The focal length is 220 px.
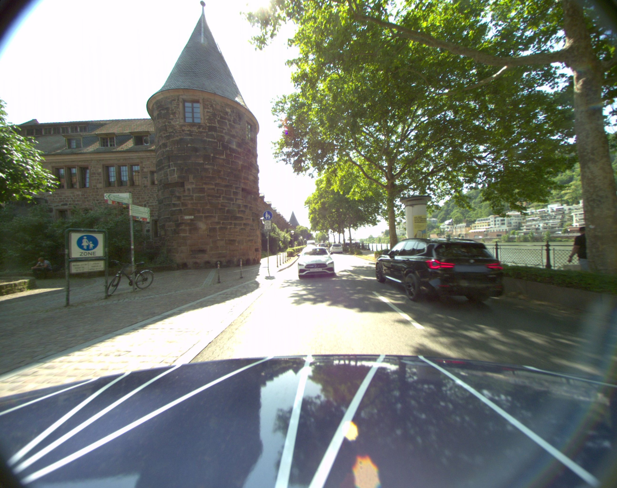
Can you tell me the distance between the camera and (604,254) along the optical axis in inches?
191

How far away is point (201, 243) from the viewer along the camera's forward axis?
1414cm

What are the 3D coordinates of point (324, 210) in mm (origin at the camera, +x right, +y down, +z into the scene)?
(2834, -7199, 42961)

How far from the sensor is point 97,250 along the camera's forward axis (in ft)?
21.6

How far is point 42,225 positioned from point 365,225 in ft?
206

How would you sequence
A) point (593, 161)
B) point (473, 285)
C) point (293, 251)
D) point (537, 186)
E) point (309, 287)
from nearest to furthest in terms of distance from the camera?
point (473, 285)
point (593, 161)
point (309, 287)
point (537, 186)
point (293, 251)

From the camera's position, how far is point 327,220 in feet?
237

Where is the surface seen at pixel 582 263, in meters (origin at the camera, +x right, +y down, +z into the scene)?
(7.31, 0.45, 5.81)

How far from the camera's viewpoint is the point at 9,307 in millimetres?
6740

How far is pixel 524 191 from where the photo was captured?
40.9ft

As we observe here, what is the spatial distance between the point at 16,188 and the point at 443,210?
82.0 ft

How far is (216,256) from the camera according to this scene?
14.5 m

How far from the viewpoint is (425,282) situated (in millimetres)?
5066

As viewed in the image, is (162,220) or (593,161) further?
(162,220)

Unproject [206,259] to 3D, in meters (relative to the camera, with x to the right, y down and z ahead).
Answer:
(-6.79, 0.83, 14.29)

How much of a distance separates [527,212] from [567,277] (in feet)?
35.7

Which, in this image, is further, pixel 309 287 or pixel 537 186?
pixel 537 186

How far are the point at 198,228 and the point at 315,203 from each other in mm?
33808

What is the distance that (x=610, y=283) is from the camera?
14.3ft

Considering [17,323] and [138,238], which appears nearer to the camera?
[17,323]

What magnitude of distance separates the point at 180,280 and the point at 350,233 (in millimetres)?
38345

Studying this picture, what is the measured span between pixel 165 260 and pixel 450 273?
15790 mm

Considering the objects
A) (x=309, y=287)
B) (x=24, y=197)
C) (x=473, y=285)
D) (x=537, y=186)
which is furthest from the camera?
(x=537, y=186)
